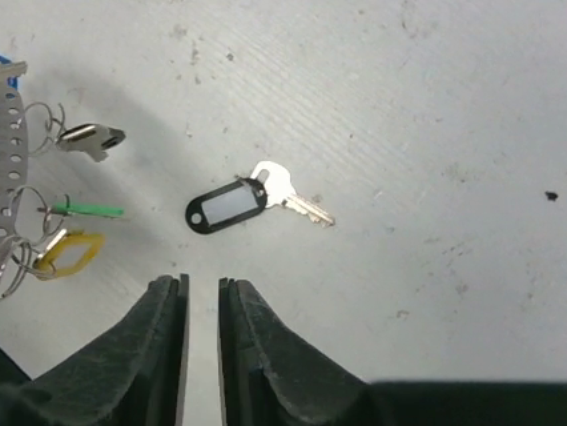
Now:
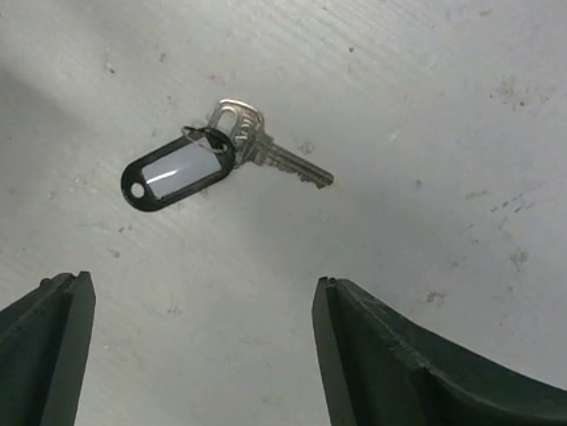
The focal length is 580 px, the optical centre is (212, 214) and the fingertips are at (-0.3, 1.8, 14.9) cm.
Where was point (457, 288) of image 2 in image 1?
[418, 308]
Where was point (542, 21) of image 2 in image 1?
[475, 129]
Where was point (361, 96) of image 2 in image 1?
[356, 167]
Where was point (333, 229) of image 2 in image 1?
[332, 258]
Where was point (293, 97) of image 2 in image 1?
[310, 164]
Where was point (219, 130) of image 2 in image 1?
[258, 180]
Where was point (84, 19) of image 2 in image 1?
[176, 100]
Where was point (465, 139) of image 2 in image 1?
[425, 201]
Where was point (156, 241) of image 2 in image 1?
[205, 256]
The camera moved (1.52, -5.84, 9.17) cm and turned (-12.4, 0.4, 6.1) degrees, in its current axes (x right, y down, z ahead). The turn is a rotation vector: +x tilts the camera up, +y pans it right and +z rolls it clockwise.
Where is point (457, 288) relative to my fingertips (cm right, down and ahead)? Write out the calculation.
In image 1: (418, 308)
Lens distortion: small
Without the rotation = (418, 308) rotated by (12.4, -0.4, -6.1) degrees = (414, 160)
Disparity in y = 160 - 288 = -128 px
Pixels from centre = 160 - 214 = -54 px
Depth = (focal length × move down - pixels from centre × move ahead) / disparity = (580 × (-5.84) - (-54) × 9.17) / (-128) = (-3387.2 - (-495.18)) / (-128) = -2892.02 / (-128) = 22.6 cm
Right of the camera = (x - centre x) × depth / focal length = (457 - 212) × 22.6 / 580 = 9.5 cm
Down from the camera = (y - centre y) × depth / focal length = (288 - 214) × 22.6 / 580 = 2.9 cm
From the fingertips = (right, down, depth) - fingertips = (9.5, 2.9, 22.6) - (-0.3, 1.8, 14.9) = (9.8, 1.1, 7.7) cm
If I closed now, would that point be between the fingertips? no
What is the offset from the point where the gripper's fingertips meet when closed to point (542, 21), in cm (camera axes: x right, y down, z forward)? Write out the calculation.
In image 1: (475, 129)
Lens distortion: small
Without the rotation = (475, 129) rotated by (12.4, -0.4, -6.1) degrees = (469, -35)
Disparity in x = 469 - 542 = -73 px
Pixels from centre = 469 - 212 = 257 px
Depth = (focal length × move right - pixels from centre × move ahead) / disparity = (580 × 1.52 - 257 × 9.17) / (-73) = (881.6 - 2356.69) / (-73) = -1475.09 / (-73) = 20.2 cm
Right of the camera ≈ 11.6 cm
Down from the camera ≈ -6.8 cm
From the fingertips = (right, down, depth) - fingertips = (11.6, -6.8, 20.2) - (-0.3, 1.8, 14.9) = (11.9, -8.6, 5.3) cm
If I closed now, would that point be between the fingertips? no
